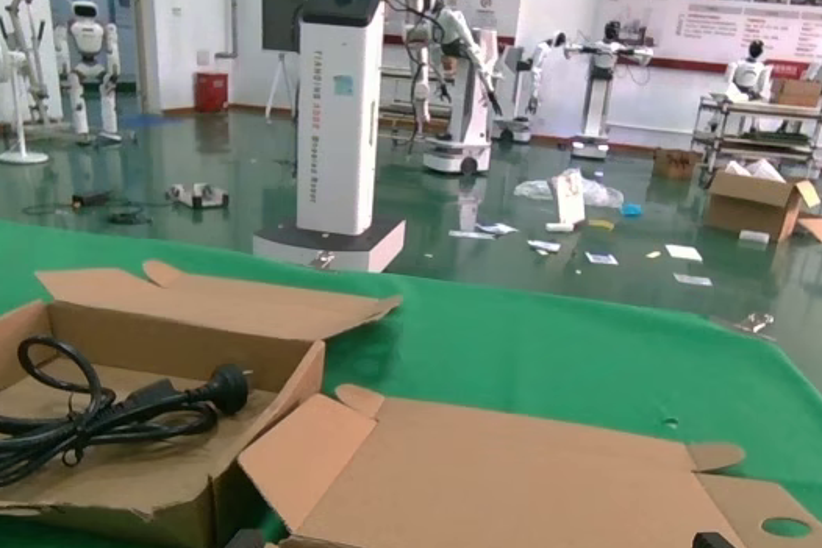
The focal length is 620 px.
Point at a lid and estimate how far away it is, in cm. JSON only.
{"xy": [257, 308], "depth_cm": 59.1}
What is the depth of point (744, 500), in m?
0.413
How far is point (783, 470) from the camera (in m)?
0.467
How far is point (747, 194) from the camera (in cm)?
439.6
